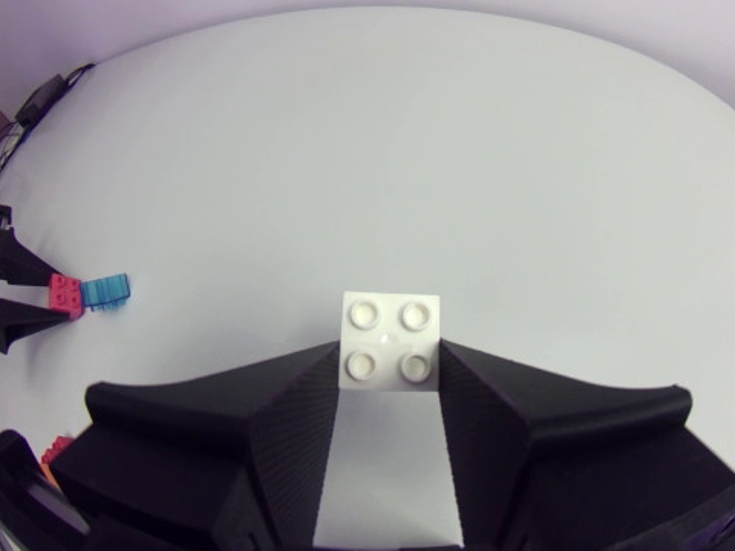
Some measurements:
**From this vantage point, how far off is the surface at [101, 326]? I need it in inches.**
8.9 in.

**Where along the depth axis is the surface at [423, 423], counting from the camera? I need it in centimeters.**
16.8 cm.

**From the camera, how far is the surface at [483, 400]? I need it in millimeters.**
65 mm.

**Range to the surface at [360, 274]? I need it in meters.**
0.207 m.

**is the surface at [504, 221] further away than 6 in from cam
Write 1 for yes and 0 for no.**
1

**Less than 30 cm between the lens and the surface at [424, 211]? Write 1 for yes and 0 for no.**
1

